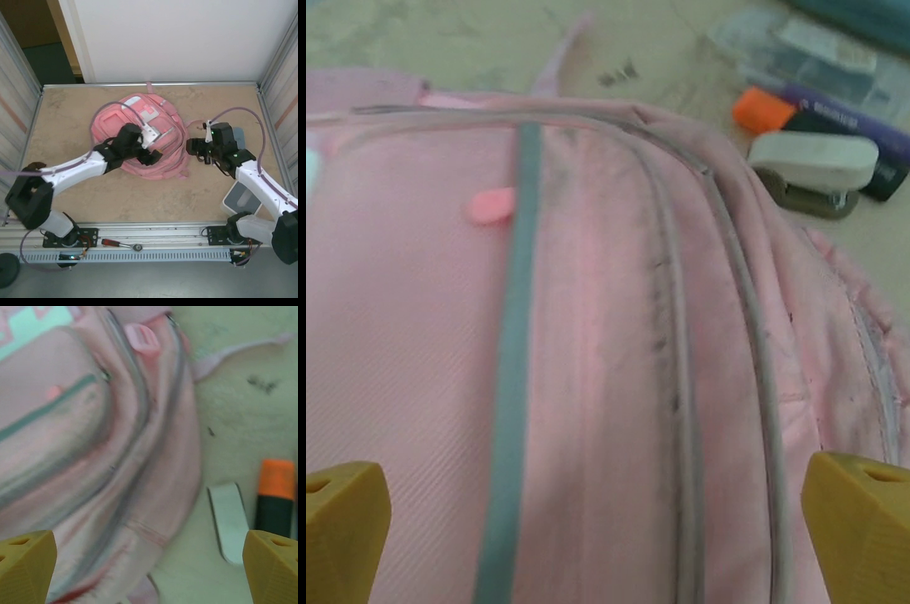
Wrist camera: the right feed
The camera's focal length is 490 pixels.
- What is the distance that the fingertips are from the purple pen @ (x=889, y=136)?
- 293 millimeters
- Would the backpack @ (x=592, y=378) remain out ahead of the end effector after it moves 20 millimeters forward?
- Yes
